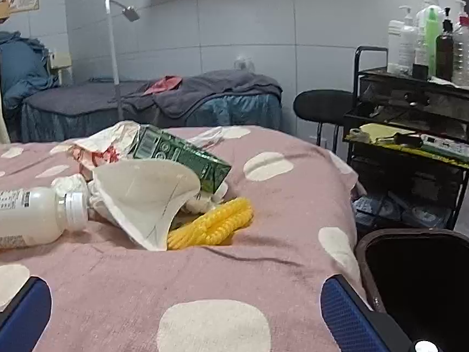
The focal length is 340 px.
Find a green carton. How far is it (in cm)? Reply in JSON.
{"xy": [153, 142], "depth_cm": 38.2}
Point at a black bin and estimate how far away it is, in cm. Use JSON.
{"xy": [444, 290], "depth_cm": 36.2}
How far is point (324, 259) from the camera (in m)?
0.242
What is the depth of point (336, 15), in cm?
113.2
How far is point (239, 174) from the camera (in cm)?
45.2
